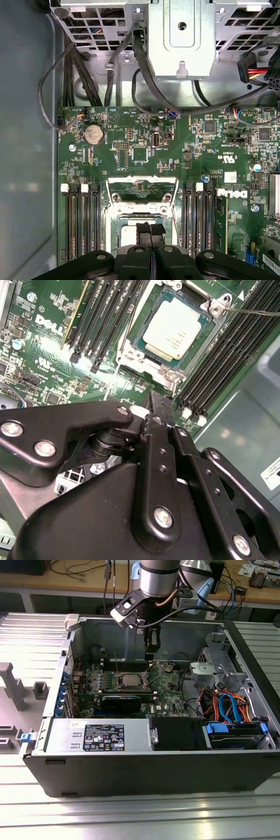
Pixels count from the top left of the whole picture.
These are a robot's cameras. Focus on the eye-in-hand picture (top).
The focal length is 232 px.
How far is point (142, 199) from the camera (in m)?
0.25
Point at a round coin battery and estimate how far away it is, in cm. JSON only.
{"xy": [94, 134], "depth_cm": 24.2}
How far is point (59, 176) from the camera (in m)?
0.25
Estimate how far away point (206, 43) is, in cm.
16.4
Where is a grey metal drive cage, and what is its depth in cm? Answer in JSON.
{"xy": [182, 35], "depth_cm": 16.4}
